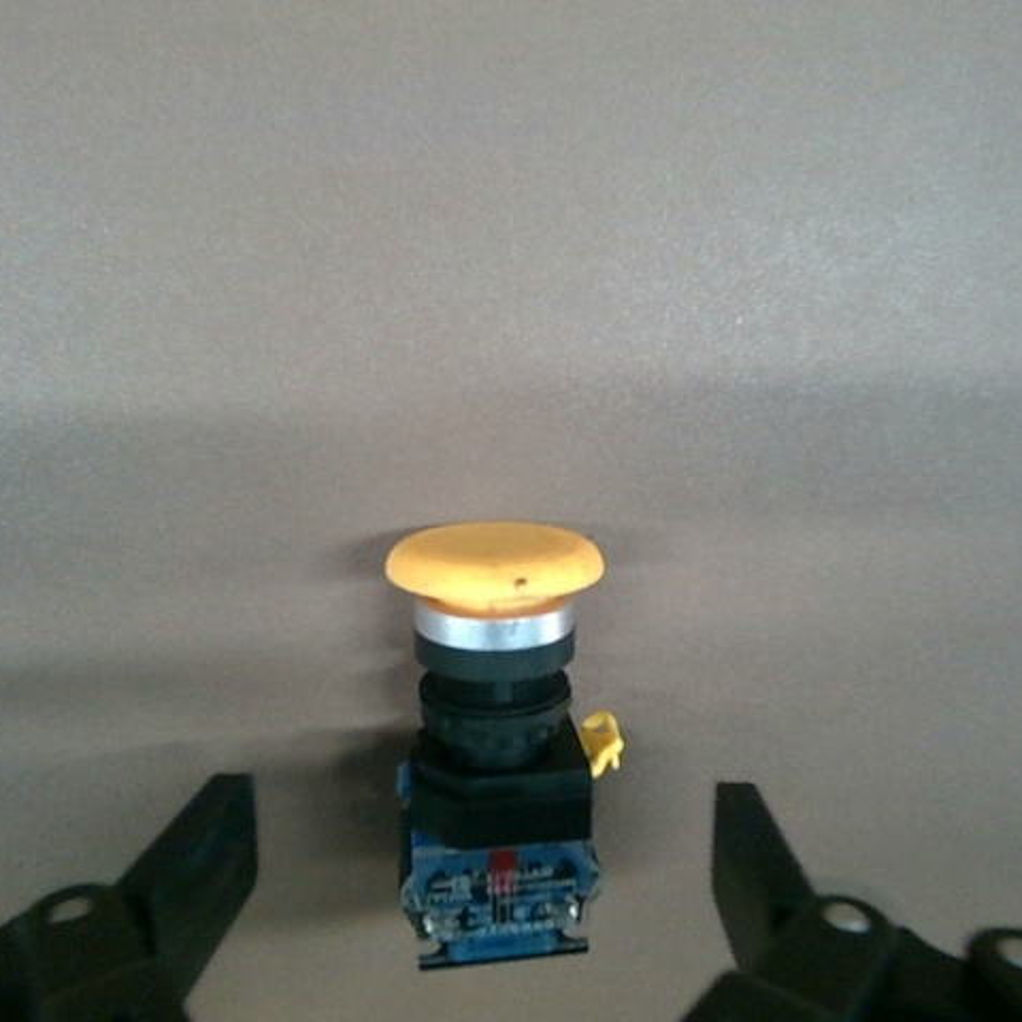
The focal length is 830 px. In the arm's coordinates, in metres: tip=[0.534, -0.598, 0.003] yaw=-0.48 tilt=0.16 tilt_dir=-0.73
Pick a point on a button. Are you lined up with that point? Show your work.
Button: pixel (497, 724)
Where the gripper would land: (485, 832)
Error right in the image ≈ 0.002 m
Error up in the image ≈ 0.029 m
Image right, in the arm's axes = (cos(yaw), sin(yaw)) = (cos(-0.48), sin(-0.48)) = (0.887, -0.462)
Image up, in the arm's axes = (-sin(yaw), cos(yaw)) = (0.462, 0.887)
Move = error right × image right + error up × image up = 0.002 × (0.887, -0.462) + 0.029 × (0.462, 0.887) = (0.015, 0.025) m
Target = tip + move = (0.534, -0.598) + (0.015, 0.025) = (0.549, -0.573) m
Length of the move = √(0.015² + 0.025²) = 0.029 m
Lined up (within 0.02 m)? 0.029 ≥ 0.02, so no
